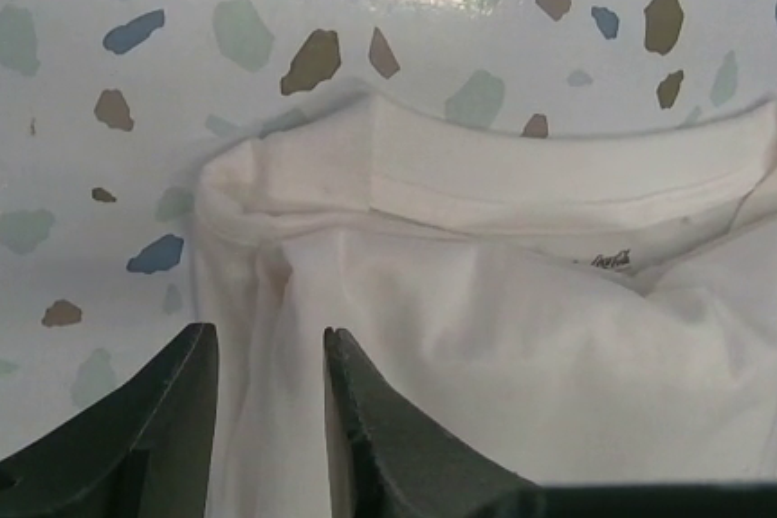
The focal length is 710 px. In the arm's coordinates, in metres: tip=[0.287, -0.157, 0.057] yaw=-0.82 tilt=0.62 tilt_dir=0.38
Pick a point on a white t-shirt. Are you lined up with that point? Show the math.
White t-shirt: pixel (613, 309)
Spot straight below the gripper: (233, 273)
Error right in the picture ≈ 0.095 m
Error up in the picture ≈ -0.007 m
Picture right, in the arm's axes = (cos(yaw), sin(yaw)) = (cos(-0.82), sin(-0.82)) = (0.682, -0.731)
Picture up, in the arm's axes = (-sin(yaw), cos(yaw)) = (0.731, 0.682)
Move = error right × picture right + error up × picture up = 0.095 × (0.682, -0.731) + (-0.007) × (0.731, 0.682) = (0.060, -0.074) m
Target = tip + move = (0.287, -0.157) + (0.060, -0.074) = (0.347, -0.231) m
Length of the move = √(0.060² + (-0.074)²) = 0.095 m
Lined up (within 0.02 m)? 0.095 ≥ 0.02, so no
